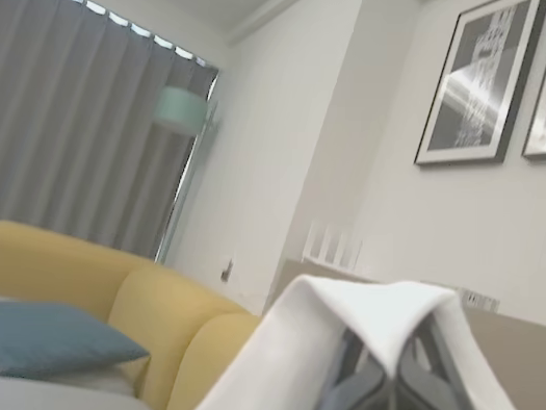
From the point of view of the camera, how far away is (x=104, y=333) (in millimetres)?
1775

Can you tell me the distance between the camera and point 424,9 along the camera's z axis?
7.250ft

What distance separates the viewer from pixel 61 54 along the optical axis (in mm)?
3564

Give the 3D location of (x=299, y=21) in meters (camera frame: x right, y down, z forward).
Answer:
(0.145, -0.936, 2.748)

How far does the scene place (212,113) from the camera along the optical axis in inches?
145.97

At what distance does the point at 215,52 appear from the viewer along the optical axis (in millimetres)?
3917

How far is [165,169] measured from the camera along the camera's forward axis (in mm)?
3787

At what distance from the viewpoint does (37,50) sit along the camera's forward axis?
3.520m

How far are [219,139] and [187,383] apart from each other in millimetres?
2052

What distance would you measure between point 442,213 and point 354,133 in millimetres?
612

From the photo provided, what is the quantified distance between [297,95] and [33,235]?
144.8cm

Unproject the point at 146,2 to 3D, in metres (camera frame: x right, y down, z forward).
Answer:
(-0.802, -1.319, 3.742)

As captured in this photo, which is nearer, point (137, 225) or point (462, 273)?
point (462, 273)

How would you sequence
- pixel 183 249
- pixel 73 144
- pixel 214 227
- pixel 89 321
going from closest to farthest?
pixel 89 321, pixel 214 227, pixel 183 249, pixel 73 144

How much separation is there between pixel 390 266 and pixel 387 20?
1073 mm

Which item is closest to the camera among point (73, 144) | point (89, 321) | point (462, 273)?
point (462, 273)

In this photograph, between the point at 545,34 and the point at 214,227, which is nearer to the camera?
the point at 545,34

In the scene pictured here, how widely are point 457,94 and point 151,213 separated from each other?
2.509 m

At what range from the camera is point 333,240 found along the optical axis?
1.988 m

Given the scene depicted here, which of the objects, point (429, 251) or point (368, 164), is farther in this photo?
point (368, 164)

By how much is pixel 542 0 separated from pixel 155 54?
2.794 meters

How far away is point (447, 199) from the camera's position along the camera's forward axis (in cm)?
162.5

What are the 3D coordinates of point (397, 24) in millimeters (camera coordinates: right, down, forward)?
(531, -770, 2194)
